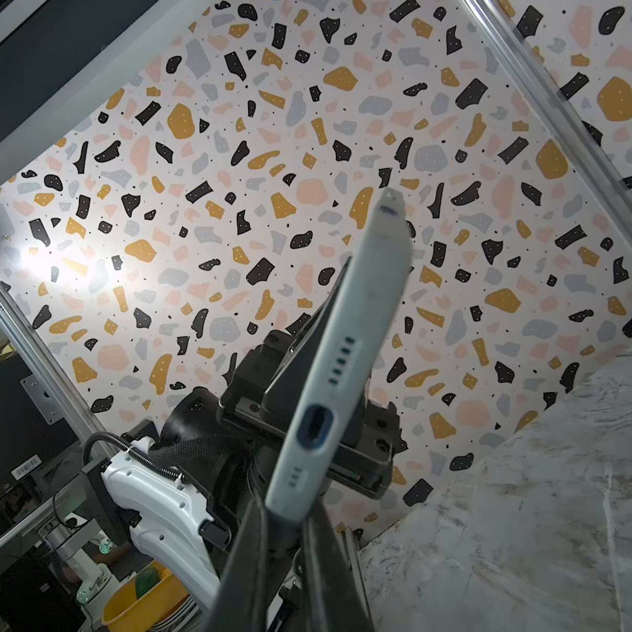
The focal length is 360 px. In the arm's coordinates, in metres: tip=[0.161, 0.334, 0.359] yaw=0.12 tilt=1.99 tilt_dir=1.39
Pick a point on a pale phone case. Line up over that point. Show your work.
Pale phone case: pixel (341, 372)
Spot straight below the gripper: below the picture
Gap right in the picture ~ 0.031 m
Gap up in the picture ~ -0.029 m (measured parallel to the ground, though from here the point appears above the landing spot)
Picture right, in the arm's axes = (cos(yaw), sin(yaw)) = (cos(0.12), sin(0.12)) = (0.993, 0.120)
Picture up, in the arm's axes = (-sin(yaw), cos(yaw)) = (-0.120, 0.993)
Move = gap right * picture right + gap up * picture up = 0.031 * (0.993, 0.120) + (-0.029) * (-0.120, 0.993) = (0.034, -0.025) m
New position = tip + move = (0.161, 0.334) + (0.034, -0.025) = (0.195, 0.309) m
Length of the move = sqrt(0.034**2 + (-0.025)**2) = 0.042 m
Lined up already (within 0.02 m)? 0.042 >= 0.02, so no
